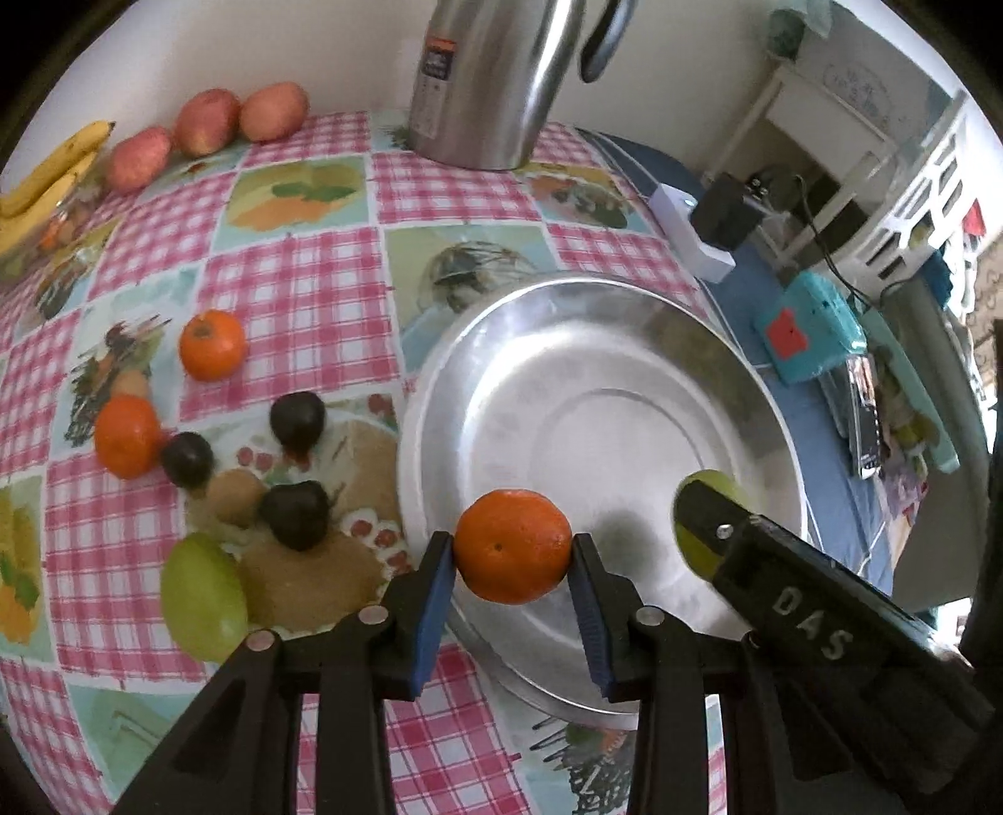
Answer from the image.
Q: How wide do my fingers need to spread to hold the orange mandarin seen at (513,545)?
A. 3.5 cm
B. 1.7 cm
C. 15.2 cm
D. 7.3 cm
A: A
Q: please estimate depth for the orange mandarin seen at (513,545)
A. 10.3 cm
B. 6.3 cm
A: A
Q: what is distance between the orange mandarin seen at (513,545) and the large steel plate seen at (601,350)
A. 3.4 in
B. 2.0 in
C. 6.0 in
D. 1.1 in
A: C
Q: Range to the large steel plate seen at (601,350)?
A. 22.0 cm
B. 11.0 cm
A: A
